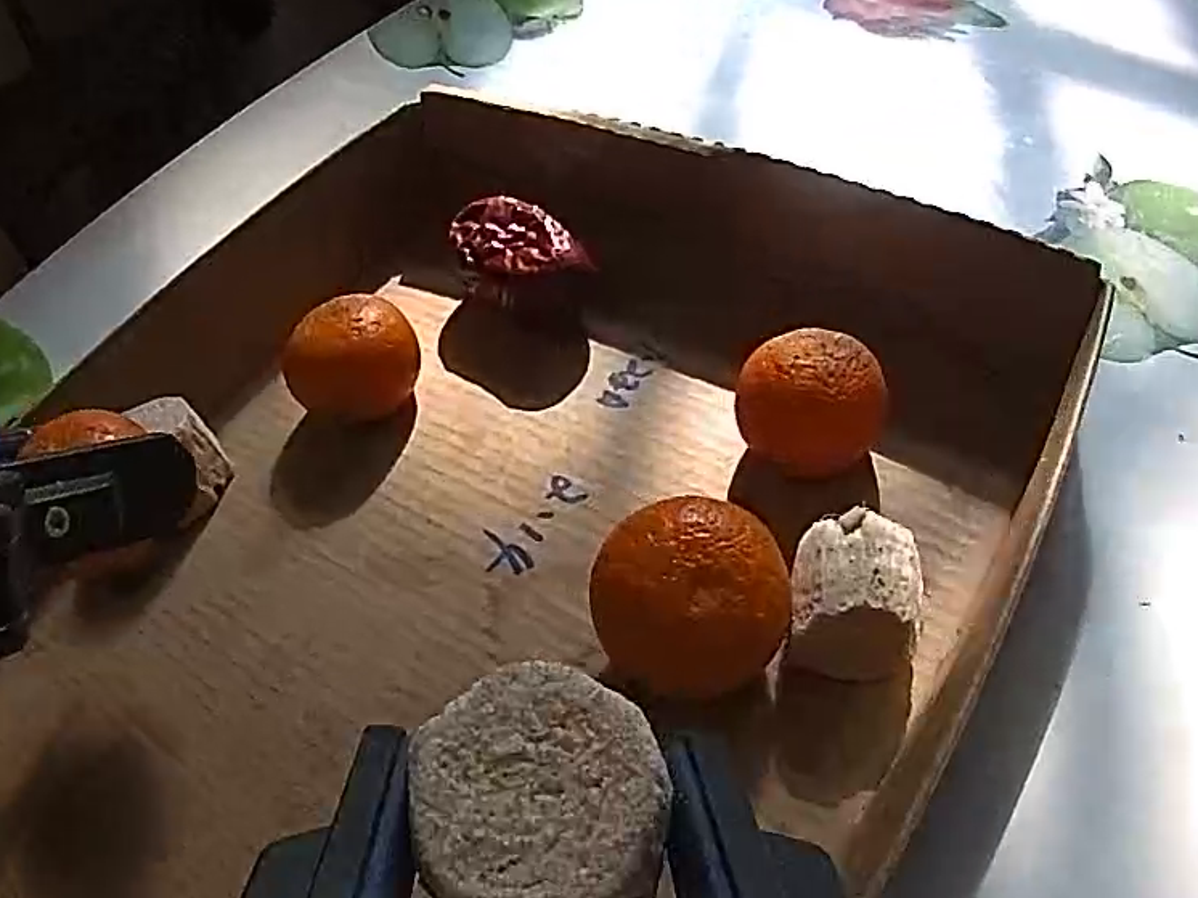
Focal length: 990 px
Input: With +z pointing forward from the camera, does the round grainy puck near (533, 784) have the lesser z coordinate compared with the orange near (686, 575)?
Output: Yes.
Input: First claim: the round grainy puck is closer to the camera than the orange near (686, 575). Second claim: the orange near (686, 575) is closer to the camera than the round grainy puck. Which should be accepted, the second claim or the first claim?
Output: The first claim.
